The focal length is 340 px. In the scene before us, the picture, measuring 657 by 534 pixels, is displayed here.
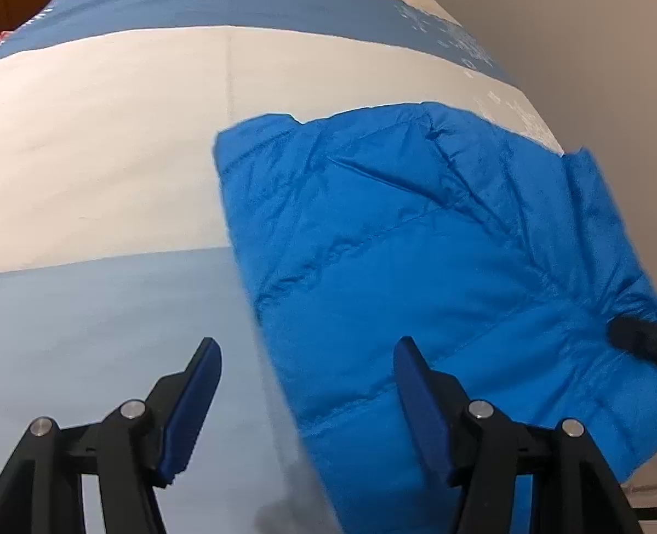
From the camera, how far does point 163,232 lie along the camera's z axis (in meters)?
0.218

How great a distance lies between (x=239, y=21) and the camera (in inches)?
14.66

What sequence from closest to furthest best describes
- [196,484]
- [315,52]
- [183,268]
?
[196,484]
[183,268]
[315,52]

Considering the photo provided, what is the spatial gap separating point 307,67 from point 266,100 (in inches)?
3.69

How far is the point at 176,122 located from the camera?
0.269m

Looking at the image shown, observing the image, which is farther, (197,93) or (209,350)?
(197,93)

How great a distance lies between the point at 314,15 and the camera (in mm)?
436

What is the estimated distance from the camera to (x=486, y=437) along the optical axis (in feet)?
0.211

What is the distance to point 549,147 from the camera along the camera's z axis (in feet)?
1.637

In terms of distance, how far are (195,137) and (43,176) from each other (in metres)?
0.145

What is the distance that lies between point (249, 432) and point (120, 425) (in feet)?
0.398

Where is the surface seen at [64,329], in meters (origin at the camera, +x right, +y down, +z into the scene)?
(-0.161, 0.039, 0.157)

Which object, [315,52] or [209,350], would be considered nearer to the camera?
[209,350]

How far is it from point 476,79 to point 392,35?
17.3 cm

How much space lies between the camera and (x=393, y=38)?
0.473 metres

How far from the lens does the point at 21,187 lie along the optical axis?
7.33 inches

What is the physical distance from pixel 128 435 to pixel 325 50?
0.472 m

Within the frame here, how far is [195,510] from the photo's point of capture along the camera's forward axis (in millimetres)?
139

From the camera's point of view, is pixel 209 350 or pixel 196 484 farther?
pixel 196 484

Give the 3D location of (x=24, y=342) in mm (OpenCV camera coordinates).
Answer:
(-191, 50, 144)

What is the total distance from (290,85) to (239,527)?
397 millimetres

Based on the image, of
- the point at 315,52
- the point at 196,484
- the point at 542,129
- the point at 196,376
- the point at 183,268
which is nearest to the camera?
the point at 196,376

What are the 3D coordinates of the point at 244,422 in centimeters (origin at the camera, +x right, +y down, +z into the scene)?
(-4.6, 8.8, 17.0)
